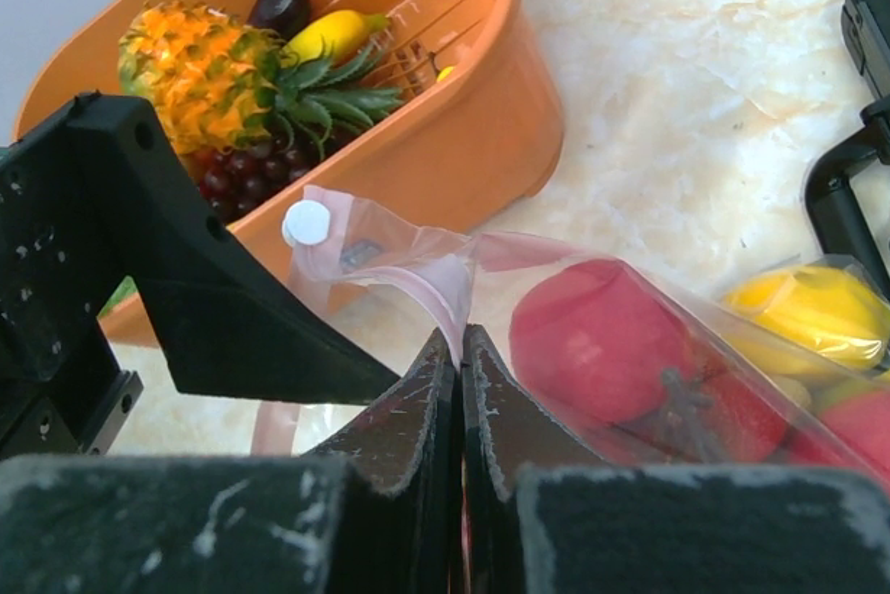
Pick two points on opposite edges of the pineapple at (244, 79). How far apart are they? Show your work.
Physical size ≈ 17.5 cm
Endpoints: (120, 77), (356, 82)
Apparent size = √((356 − 120)² + (82 − 77)²) = 236 px
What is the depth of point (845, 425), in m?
0.255
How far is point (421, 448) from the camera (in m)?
0.078
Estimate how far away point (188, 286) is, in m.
0.178
